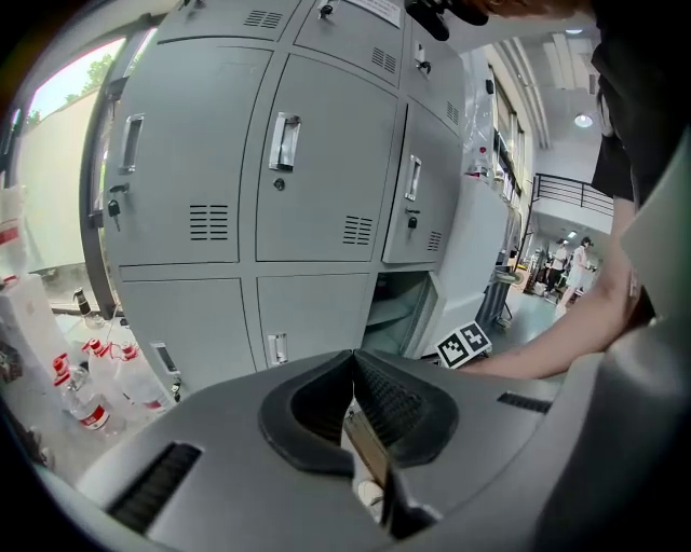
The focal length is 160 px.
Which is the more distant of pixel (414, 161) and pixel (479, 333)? pixel (414, 161)
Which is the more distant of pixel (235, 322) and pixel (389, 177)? pixel (389, 177)
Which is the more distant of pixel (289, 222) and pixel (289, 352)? pixel (289, 352)
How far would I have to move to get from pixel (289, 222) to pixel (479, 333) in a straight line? 436 millimetres
